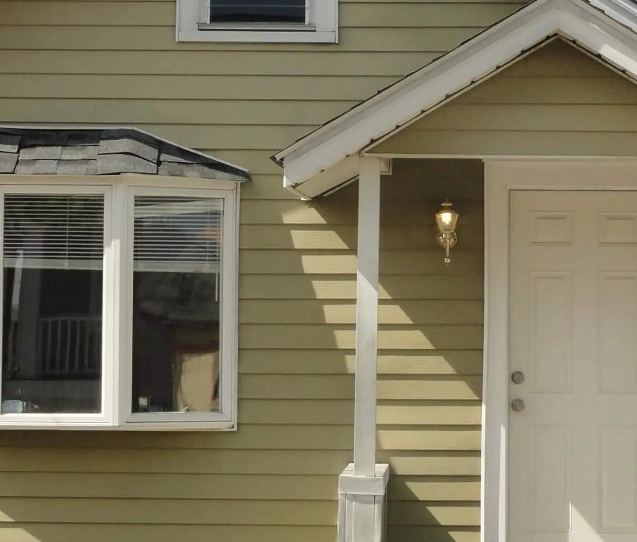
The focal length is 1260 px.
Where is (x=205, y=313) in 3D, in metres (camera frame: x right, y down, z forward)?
(-0.62, 0.23, 6.92)

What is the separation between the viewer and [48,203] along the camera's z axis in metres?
6.79

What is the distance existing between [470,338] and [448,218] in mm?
702

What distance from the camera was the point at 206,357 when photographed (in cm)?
692

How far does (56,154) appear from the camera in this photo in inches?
266

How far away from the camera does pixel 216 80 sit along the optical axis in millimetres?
7033

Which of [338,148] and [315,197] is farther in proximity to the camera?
[315,197]

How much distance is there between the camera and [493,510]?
271 inches

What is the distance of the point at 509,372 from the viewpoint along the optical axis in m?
6.94

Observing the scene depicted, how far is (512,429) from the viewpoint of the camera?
22.8 feet

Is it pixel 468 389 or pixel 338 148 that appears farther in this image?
pixel 468 389

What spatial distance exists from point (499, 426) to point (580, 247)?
107 cm

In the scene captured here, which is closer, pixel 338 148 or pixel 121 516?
pixel 338 148

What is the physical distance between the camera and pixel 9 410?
680 centimetres

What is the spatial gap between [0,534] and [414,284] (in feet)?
8.75

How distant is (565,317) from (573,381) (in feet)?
1.16

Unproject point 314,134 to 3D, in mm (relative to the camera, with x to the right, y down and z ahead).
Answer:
(-16, -635, 5843)

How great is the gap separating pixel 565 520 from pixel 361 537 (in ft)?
4.94

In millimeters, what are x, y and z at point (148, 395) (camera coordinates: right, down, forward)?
(-918, 674, 6846)

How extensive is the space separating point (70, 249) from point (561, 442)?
288 cm

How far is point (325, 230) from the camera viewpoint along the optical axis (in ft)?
23.0
